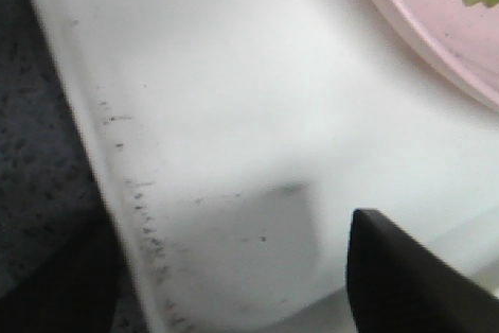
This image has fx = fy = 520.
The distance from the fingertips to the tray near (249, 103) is 0.037 m.
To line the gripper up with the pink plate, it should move 0.073 m to the right and 0.035 m up.
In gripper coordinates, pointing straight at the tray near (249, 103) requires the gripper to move up.
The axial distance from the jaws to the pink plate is 0.046 m.
